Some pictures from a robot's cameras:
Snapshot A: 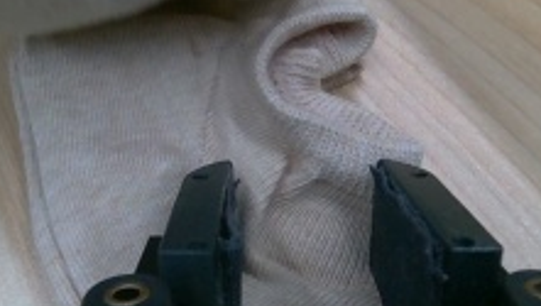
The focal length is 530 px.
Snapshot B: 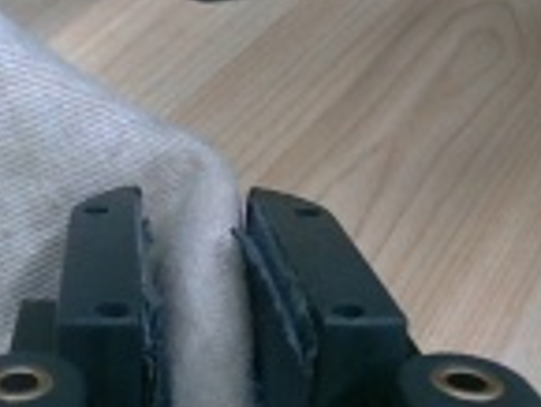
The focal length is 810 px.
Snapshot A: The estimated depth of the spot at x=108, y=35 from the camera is 126 millimeters.
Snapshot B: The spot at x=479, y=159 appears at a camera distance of 184 millimeters.
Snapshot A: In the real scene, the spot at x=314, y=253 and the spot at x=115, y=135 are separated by 49 millimeters, point to point.
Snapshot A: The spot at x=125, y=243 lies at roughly 99 millimeters from the camera.
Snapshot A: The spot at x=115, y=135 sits 112 millimeters from the camera.
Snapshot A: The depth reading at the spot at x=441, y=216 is 74 millimeters.
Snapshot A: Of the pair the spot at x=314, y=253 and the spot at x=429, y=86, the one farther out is the spot at x=429, y=86.
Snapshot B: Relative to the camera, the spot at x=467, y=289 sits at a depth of 161 millimeters.
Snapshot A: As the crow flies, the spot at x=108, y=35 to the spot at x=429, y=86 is 80 millimeters.
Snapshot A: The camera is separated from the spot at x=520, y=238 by 116 millimeters.
